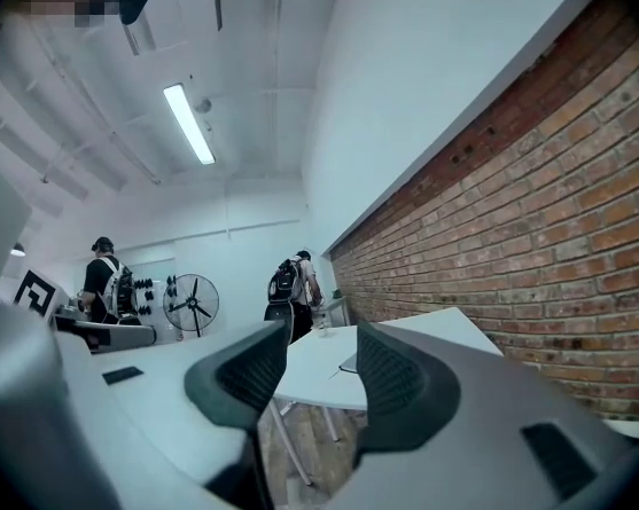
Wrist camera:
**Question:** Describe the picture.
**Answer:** A gripper's two dark fingers point toward a white table in a bright room with a brick wall, a large fan and two people wearing packs on their backs.

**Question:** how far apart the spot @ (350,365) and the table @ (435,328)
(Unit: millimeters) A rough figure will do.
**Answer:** Approximately 355 mm.

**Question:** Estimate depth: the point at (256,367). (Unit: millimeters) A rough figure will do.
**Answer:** Approximately 72 mm.

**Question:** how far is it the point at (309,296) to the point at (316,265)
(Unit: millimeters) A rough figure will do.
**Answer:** Approximately 980 mm.

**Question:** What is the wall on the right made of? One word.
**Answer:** Brick

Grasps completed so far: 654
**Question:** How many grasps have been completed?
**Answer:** 654 grasps

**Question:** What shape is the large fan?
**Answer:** Round, like a circle

